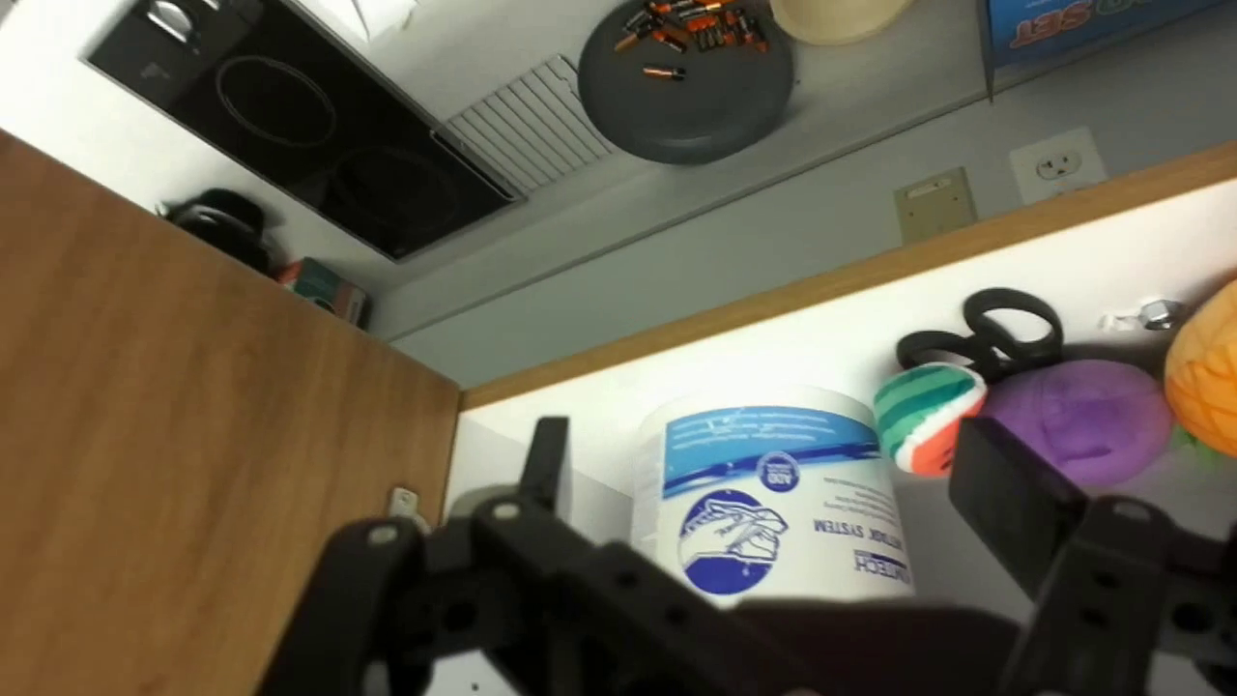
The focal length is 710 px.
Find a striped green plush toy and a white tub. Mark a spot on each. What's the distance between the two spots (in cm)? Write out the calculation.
Striped green plush toy: pixel (924, 411), depth ≈ 37.5 cm
White tub: pixel (777, 507), depth ≈ 38.6 cm
Difference in the image plane ≈ 9.2 cm
Depth difference = 38.6 - 37.5 = 1.1 cm
Total distance = sqrt(difference in the image plane^2 + depth difference^2) = sqrt(9.2^2 + 1.1^2) = 9.3 cm
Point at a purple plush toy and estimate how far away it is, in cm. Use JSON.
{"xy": [1078, 424], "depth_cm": 34.7}
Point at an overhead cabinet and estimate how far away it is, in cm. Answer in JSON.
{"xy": [820, 287], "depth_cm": 35.3}
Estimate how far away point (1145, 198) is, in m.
0.28
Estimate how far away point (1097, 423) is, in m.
0.34
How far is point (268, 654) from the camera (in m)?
0.34
